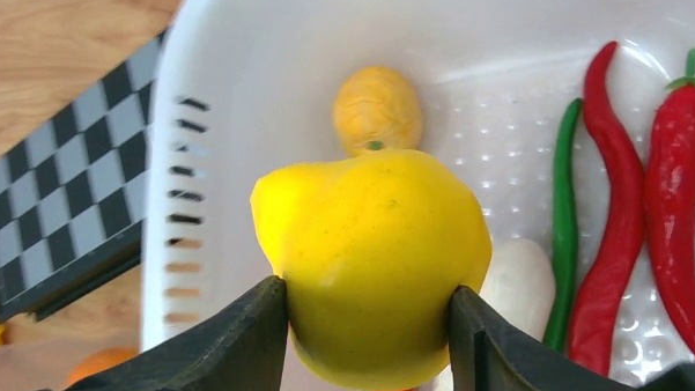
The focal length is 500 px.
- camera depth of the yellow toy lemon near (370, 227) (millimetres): 120
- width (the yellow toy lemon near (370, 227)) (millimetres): 57
